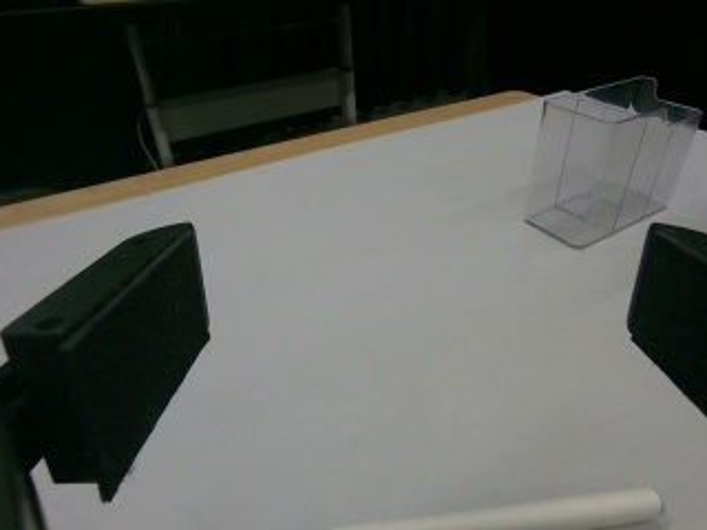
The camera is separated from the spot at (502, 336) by thirty centimetres.
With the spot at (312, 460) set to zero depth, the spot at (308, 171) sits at twenty-eight centimetres.
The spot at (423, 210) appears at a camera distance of forty-three centimetres.
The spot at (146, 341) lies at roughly eight centimetres from the camera.
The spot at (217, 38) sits two hundred seven centimetres from the camera.
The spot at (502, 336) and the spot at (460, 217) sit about fifteen centimetres from each other.
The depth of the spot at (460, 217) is forty-two centimetres.
